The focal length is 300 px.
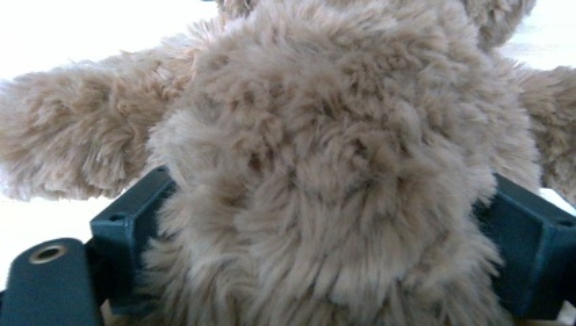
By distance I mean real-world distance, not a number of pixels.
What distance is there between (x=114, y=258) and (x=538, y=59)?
8.55 inches

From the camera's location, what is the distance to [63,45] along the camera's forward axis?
230 millimetres

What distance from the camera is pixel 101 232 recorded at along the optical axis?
0.06 metres

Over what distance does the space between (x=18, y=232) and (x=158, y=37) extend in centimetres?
15.3

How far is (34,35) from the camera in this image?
0.786 feet

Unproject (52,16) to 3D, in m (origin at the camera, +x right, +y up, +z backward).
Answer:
(-0.196, 0.122, -0.245)

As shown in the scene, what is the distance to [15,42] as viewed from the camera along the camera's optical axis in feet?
0.79

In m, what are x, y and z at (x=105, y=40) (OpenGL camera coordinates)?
(-0.139, 0.094, -0.224)

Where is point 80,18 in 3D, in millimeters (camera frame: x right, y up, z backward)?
(-168, 117, -238)

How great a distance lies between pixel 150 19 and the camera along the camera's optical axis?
224mm

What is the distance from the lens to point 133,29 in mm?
223

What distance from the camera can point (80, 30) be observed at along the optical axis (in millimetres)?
233

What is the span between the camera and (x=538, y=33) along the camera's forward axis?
0.17m

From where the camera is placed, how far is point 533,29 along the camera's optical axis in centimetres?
16.8
